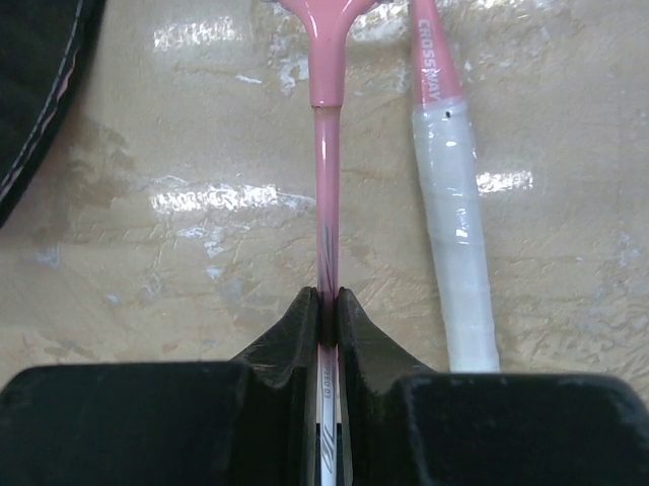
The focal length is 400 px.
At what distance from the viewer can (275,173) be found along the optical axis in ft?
0.691

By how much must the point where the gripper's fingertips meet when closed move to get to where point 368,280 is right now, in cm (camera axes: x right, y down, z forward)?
(2.2, 0.0, 8.0)

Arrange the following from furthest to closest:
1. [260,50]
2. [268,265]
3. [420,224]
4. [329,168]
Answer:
[268,265], [420,224], [260,50], [329,168]

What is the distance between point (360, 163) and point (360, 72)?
4.3 centimetres

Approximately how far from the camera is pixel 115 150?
0.708 feet

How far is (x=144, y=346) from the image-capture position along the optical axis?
0.890 feet

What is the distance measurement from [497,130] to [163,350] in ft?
0.805

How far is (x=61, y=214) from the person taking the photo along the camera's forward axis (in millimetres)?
237

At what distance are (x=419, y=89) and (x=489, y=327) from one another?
123 millimetres

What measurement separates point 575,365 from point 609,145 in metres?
0.129

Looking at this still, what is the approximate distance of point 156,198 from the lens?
0.225 metres

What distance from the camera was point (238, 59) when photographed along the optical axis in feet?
0.622

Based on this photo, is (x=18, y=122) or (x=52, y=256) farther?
(x=52, y=256)

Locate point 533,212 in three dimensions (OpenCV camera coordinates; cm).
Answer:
(10.2, -1.9, 20.2)

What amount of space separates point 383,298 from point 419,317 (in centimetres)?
2.4

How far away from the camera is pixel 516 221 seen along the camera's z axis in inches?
8.06

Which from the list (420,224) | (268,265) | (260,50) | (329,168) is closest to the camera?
(329,168)

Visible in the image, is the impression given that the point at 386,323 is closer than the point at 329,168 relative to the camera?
No

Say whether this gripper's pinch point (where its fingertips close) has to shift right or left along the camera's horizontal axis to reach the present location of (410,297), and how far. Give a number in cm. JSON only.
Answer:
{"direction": "right", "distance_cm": 4.6}

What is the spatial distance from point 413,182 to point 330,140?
102 mm

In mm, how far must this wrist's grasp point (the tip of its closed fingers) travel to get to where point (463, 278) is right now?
81

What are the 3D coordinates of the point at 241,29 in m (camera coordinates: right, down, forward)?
(-0.042, -0.102, 0.184)

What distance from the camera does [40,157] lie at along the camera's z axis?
0.220 meters

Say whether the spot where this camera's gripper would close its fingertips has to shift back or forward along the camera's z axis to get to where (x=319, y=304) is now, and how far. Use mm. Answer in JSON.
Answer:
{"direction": "back", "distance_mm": 20}

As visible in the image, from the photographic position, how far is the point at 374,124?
0.194 metres

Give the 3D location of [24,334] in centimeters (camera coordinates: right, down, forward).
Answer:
(-22.0, 6.1, 28.1)
